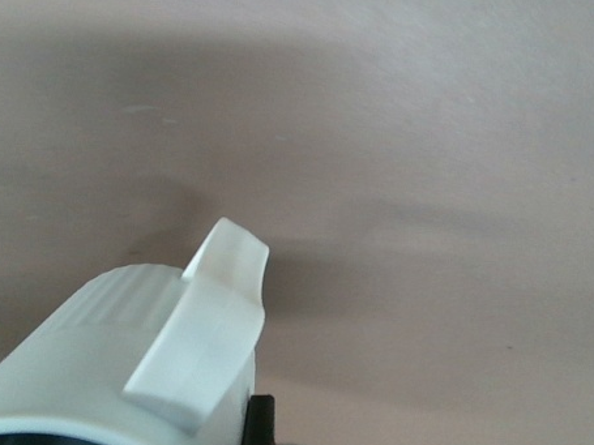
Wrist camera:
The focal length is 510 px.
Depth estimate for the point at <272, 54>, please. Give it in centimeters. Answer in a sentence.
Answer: The distance between the lens and the point at <272, 54> is 21.7 cm.
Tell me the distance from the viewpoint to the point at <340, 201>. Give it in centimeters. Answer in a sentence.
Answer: The distance from the camera to the point at <340, 201> is 23.7 cm.
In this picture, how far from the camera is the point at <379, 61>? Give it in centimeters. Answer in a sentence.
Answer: The camera depth at the point at <379, 61> is 21.8 cm.
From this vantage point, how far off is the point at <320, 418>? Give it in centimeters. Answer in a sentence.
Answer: From the lens, the point at <320, 418> is about 27.3 cm away.
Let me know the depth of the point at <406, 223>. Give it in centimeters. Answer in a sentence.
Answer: Relative to the camera, the point at <406, 223> sits at a depth of 24.0 cm.
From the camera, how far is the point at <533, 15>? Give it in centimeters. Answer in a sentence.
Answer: The camera depth at the point at <533, 15> is 21.2 cm.
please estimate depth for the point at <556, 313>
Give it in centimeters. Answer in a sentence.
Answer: The distance between the lens and the point at <556, 313> is 25.4 cm.
